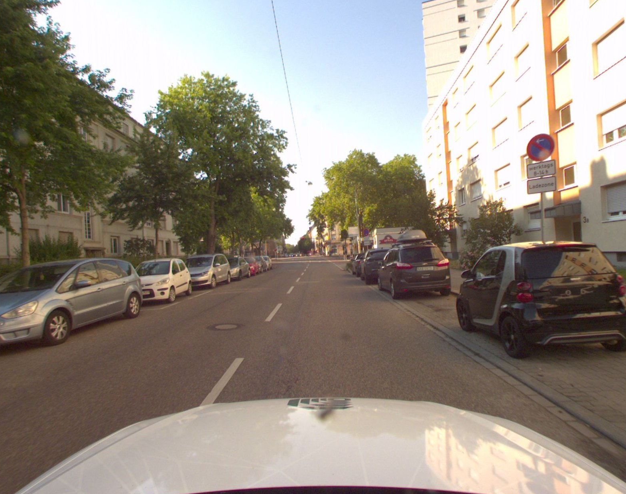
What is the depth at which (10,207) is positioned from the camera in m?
14.2

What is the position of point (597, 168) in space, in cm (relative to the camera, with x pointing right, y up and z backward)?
(1113, 301, -1515)

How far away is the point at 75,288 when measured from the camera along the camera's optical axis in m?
7.85

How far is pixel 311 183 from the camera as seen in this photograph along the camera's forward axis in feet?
134

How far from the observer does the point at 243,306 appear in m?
11.2

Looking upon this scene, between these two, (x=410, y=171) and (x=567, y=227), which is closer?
(x=567, y=227)

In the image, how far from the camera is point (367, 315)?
9.31 metres

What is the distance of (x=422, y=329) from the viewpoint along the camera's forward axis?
7.37 m

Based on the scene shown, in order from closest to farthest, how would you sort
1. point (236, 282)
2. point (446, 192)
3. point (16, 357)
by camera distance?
1. point (16, 357)
2. point (236, 282)
3. point (446, 192)

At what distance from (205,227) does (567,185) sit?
90.0 feet

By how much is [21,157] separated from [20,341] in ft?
27.1

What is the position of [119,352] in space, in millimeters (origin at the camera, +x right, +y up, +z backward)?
(-3034, -1648, -6064)

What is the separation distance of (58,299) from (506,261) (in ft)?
25.9

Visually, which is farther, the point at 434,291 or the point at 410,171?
the point at 410,171

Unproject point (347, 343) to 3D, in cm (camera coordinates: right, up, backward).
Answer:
(56, -158, -637)

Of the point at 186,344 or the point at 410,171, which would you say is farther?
the point at 410,171

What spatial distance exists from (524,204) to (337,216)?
139 feet

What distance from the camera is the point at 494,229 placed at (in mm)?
21906

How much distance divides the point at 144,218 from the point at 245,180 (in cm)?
1308

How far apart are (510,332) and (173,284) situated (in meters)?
11.0

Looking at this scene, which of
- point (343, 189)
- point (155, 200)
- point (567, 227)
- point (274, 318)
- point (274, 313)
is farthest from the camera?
point (343, 189)

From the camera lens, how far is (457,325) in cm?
754

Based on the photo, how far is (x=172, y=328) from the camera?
316 inches
